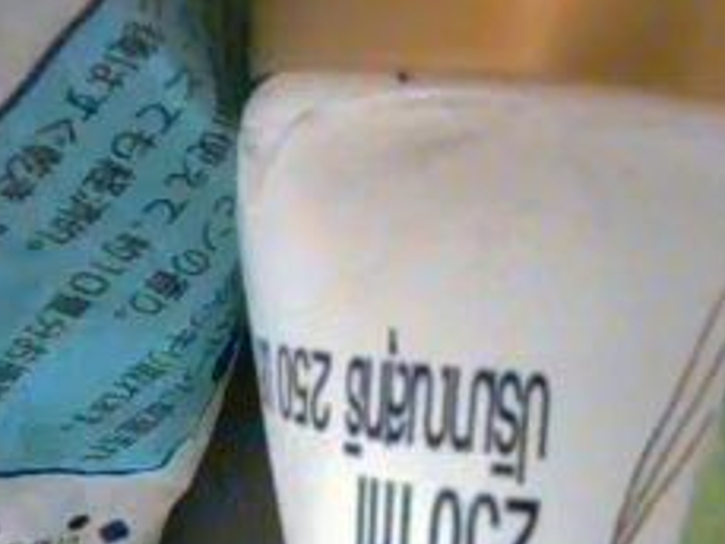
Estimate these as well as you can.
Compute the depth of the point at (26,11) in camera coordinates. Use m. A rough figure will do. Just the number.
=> 0.06
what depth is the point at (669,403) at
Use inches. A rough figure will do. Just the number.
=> 2
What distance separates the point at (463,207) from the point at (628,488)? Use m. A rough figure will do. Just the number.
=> 0.02
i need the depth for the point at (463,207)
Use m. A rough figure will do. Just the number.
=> 0.05
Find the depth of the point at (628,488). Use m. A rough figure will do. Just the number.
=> 0.05
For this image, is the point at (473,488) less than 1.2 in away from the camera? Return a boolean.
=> False
